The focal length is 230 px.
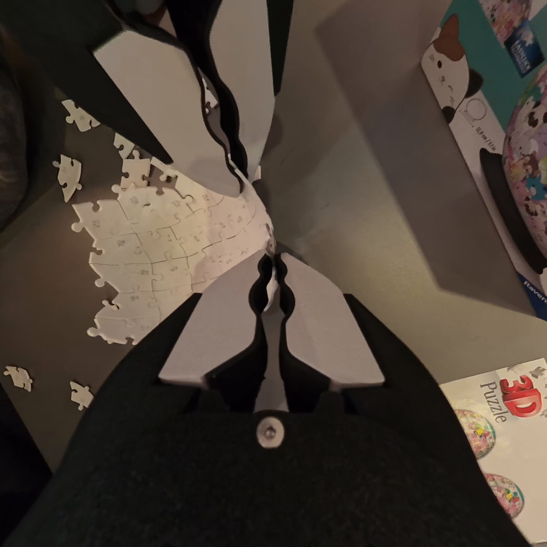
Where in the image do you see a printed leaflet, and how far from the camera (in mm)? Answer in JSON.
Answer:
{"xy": [503, 429], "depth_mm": 176}

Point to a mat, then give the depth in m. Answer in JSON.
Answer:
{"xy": [43, 406], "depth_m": 0.284}

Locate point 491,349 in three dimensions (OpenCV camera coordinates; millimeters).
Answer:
(161, 56, 169)

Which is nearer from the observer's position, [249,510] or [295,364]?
[249,510]

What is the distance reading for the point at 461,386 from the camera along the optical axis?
0.178 meters

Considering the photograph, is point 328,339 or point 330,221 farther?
point 330,221

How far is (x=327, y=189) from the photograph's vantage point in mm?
176

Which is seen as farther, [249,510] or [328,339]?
[328,339]

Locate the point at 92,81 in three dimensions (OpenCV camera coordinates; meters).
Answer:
(-0.056, -0.059, 0.071)

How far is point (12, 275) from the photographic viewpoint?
26.0 centimetres

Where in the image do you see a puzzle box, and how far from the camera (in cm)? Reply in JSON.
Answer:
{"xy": [473, 148], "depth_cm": 14.2}

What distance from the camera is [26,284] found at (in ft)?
0.844

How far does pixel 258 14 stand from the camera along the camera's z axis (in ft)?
0.275

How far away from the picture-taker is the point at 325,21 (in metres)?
0.159

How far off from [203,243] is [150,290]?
0.055 meters

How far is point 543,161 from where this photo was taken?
106mm

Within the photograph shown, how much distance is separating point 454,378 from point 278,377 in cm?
14.1

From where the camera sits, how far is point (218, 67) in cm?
8.9

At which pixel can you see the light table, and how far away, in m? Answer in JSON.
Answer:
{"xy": [370, 207], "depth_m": 0.172}

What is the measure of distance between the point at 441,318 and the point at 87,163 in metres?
0.334

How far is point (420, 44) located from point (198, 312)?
0.215 meters
